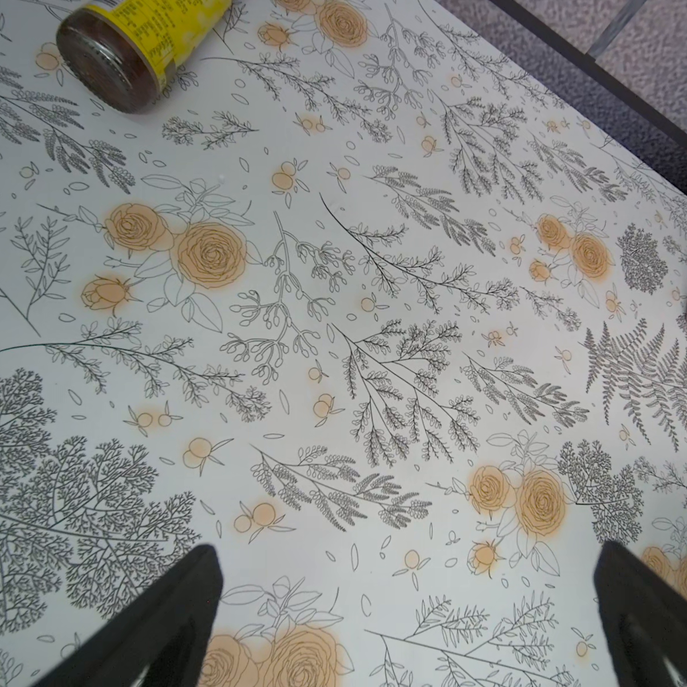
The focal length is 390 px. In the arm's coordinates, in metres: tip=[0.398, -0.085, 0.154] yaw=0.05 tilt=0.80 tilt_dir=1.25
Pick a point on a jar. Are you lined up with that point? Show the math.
Jar: at (131, 53)
Spot straight below the gripper: (317, 499)
Offset right in the picture ≈ -0.112 m
Offset up in the picture ≈ 0.210 m
Picture right, in the arm's axes = (cos(yaw), sin(yaw)) = (cos(0.05), sin(0.05)) = (0.999, 0.050)
Picture up, in the arm's axes = (-sin(yaw), cos(yaw)) = (-0.050, 0.999)
Move = offset right * picture right + offset up * picture up = -0.112 * (0.999, 0.050) + 0.210 * (-0.050, 0.999) = (-0.122, 0.204) m
Target = tip + move = (0.398, -0.085) + (-0.122, 0.204) = (0.276, 0.119) m
Distance to move = sqrt((-0.122)^2 + 0.204^2) = 0.238 m
Lined up (within 0.02 m)? 0.238 >= 0.02, so no
